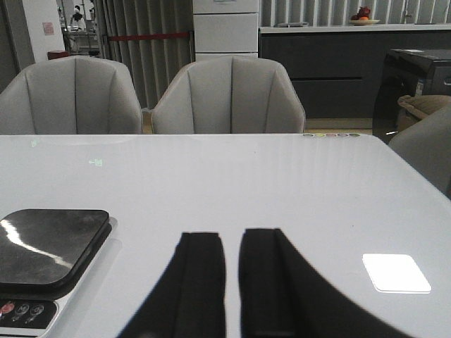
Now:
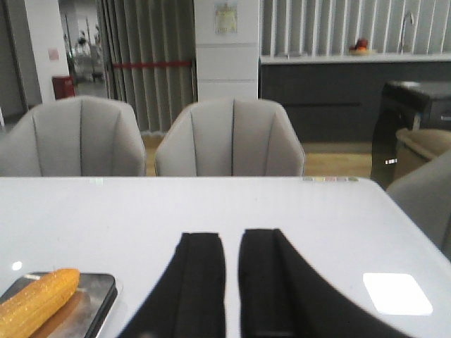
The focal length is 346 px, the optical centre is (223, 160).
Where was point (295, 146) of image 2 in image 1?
[296, 105]
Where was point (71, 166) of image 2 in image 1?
[66, 128]
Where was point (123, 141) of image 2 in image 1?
[119, 101]
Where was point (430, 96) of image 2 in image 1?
[434, 60]
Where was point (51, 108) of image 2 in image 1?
[44, 68]
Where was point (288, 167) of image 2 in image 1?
[288, 128]
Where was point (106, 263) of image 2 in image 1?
[101, 205]
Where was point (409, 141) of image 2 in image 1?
[411, 107]
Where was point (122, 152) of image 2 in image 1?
[118, 112]
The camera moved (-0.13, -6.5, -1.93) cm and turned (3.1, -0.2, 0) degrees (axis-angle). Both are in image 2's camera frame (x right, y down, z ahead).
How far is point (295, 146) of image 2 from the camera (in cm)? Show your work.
Match in image 1: (296, 105)
Lens distortion: small
With the camera's turn undone = (296, 105) rotated by (-3.1, 0.2, 0) degrees = (297, 124)
Parallax in y = 124 - 146 = -22 px
Pixels from centre = 124 - 160 = -36 px
Depth = (focal length * move down - pixels from centre * move ahead) / parallax = (346 * (-6.5) - (-36) * (-1.93)) / (-22) = (-2249 - 69.48) / (-22) = -2318.48 / (-22) = 105.4 cm
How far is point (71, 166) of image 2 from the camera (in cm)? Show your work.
Match in image 1: (66, 128)
Lens distortion: small
With the camera's turn undone = (66, 128) rotated by (-3.1, 0.2, 0) degrees = (68, 147)
Parallax in y = 147 - 166 = -19 px
Pixels from centre = 147 - 160 = -13 px
Depth = (focal length * move down - pixels from centre * move ahead) / parallax = (346 * (-6.5) - (-13) * (-1.93)) / (-19) = (-2249 - 25.09) / (-19) = -2274.09 / (-19) = 119.7 cm
